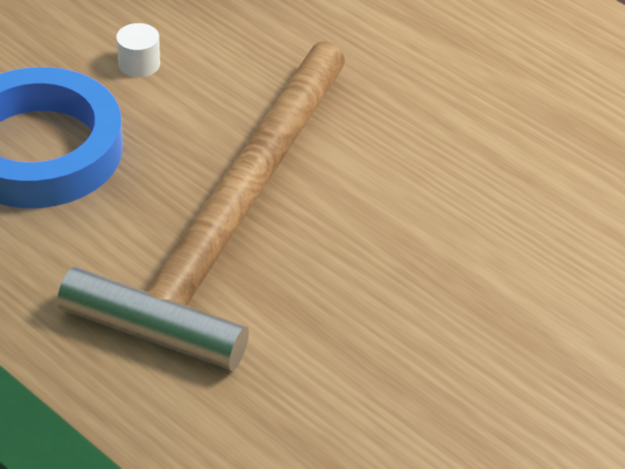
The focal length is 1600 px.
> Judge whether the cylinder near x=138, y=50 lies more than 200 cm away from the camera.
Nope
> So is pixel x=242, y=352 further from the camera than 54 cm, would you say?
Yep
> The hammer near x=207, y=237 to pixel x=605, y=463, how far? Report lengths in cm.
26.7
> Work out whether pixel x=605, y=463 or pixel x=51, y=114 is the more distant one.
pixel x=51, y=114
